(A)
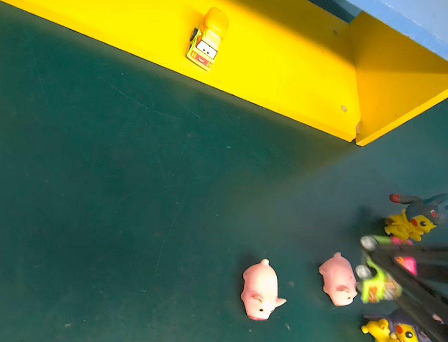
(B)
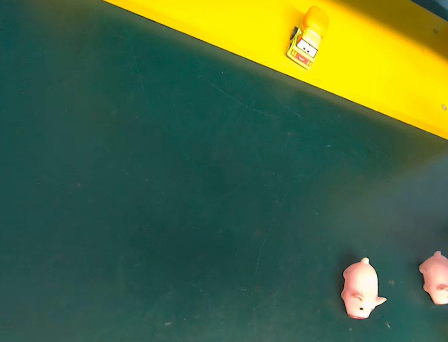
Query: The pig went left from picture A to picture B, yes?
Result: no
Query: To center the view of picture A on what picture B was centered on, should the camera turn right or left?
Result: left
